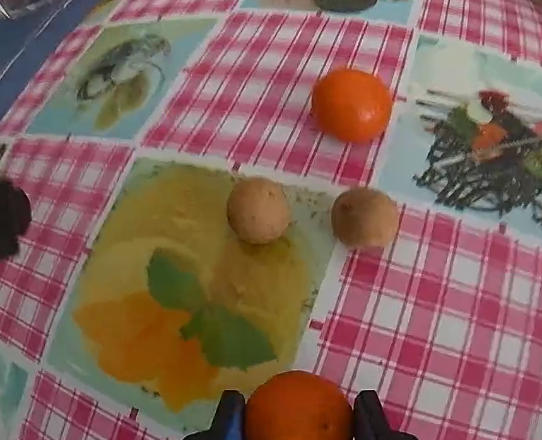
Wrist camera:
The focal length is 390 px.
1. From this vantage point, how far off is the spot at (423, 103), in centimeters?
18.0 cm.
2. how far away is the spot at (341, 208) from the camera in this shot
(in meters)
0.140 m.
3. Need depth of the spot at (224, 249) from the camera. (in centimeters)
16.1 cm.
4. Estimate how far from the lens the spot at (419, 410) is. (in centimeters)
11.8 cm.
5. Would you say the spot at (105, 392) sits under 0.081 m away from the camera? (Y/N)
N.
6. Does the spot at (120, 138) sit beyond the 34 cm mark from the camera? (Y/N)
N.
